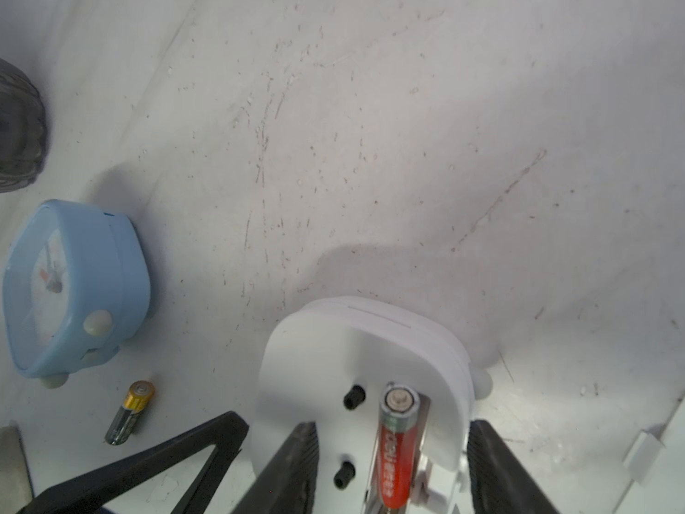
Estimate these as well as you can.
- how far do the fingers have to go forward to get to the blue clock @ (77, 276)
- 3.4 inches.
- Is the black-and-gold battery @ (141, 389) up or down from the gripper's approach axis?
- Down.
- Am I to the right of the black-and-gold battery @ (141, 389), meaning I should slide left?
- Yes.
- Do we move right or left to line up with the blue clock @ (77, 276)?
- Left.
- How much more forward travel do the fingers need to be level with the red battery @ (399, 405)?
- 0.5 inches.
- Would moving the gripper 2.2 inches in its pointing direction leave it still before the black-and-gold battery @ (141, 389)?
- Yes.
